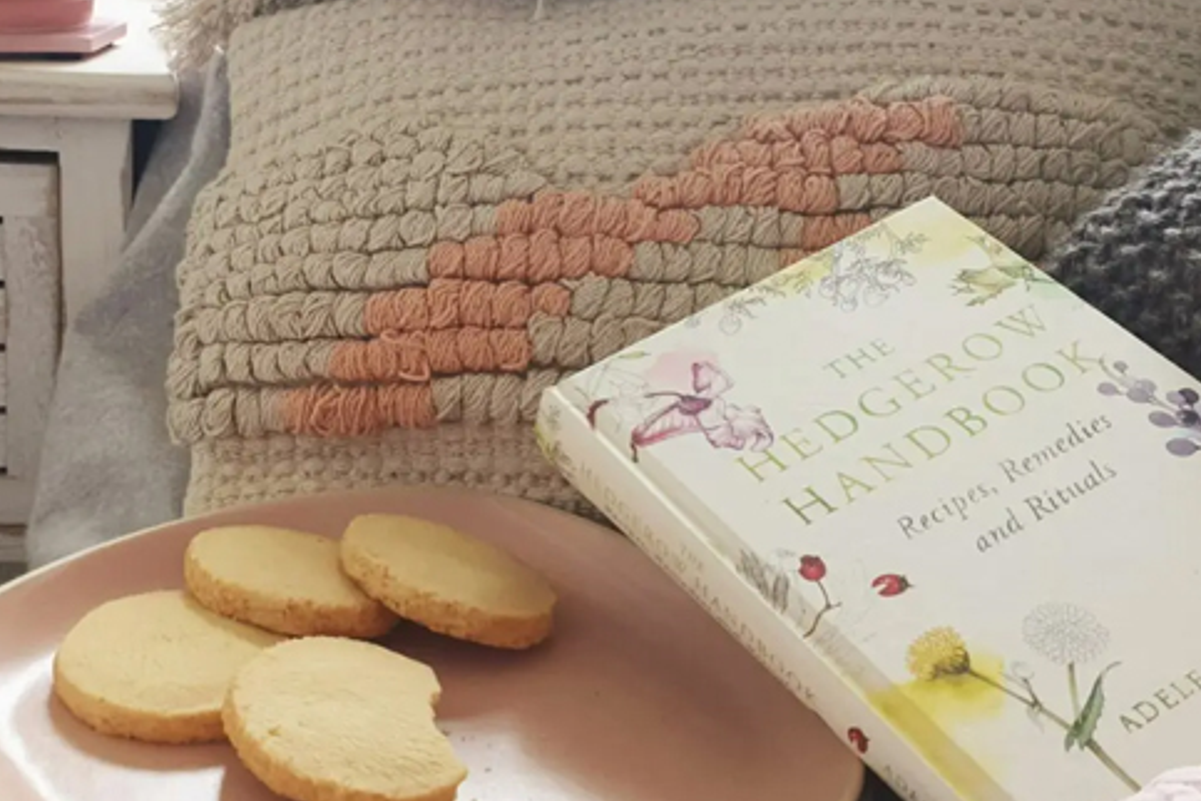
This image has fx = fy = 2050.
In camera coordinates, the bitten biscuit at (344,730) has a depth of 55.6 centimetres.
